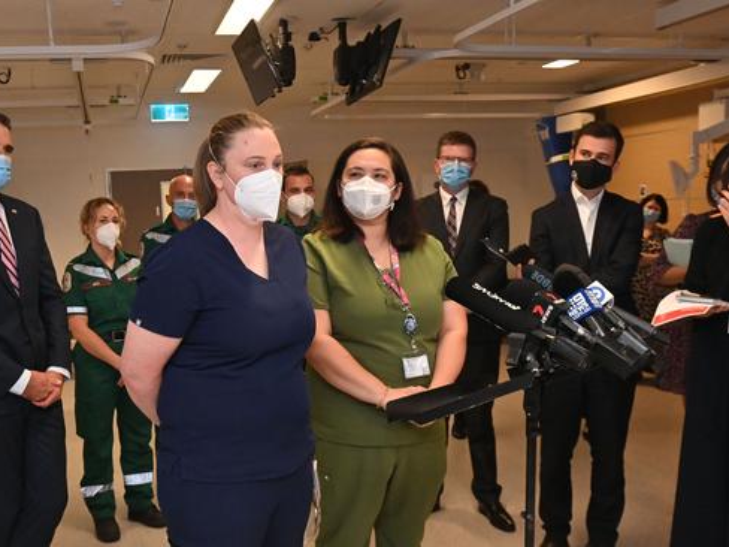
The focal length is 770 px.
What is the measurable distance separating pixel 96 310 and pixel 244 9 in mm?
2138

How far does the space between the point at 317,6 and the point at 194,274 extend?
12.5 feet

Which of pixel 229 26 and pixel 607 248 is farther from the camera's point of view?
pixel 229 26

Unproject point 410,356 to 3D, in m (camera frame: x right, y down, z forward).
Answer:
(0.13, 0.24, 2.21)

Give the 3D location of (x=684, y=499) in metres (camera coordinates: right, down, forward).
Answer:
(1.17, 0.83, 2.87)

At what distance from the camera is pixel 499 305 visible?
182 cm

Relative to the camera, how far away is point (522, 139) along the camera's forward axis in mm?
10126

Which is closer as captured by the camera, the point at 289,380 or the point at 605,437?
the point at 289,380

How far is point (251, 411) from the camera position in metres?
1.72

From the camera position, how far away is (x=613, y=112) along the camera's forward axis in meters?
9.28

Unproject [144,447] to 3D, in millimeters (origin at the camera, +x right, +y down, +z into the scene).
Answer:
(-1086, 858, 3775)

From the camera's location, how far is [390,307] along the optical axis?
7.17ft

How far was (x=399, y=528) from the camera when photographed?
2.25 meters

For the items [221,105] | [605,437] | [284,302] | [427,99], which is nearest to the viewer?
[284,302]

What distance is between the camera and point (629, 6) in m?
5.51

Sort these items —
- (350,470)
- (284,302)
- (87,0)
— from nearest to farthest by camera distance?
(284,302)
(350,470)
(87,0)

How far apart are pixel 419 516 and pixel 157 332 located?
102 cm

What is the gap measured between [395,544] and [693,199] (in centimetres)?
643

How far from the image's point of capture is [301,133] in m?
9.44

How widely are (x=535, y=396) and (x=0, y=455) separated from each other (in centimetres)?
178

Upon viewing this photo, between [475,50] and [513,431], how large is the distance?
2509 mm

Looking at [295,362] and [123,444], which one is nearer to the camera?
[295,362]

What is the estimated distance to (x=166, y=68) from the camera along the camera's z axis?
6.99 m
